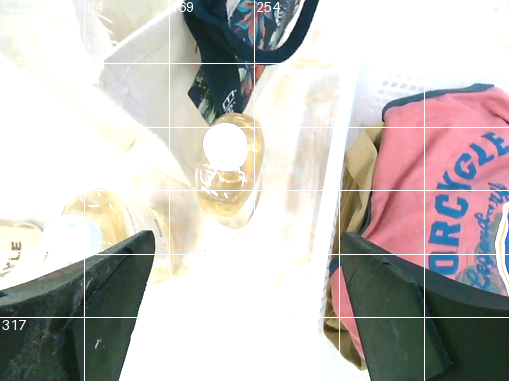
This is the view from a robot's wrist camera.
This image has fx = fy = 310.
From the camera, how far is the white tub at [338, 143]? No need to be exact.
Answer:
292 mm.
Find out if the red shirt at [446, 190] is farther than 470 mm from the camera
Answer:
Nope.
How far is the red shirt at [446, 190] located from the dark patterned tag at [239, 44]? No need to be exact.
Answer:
209 mm.
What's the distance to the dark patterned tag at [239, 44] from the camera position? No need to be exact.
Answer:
225 mm.
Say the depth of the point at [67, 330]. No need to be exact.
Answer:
82 mm.
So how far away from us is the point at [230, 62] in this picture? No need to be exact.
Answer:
256 mm.
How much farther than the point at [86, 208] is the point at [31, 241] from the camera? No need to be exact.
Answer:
108 mm.
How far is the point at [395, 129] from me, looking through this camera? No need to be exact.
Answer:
286 mm.
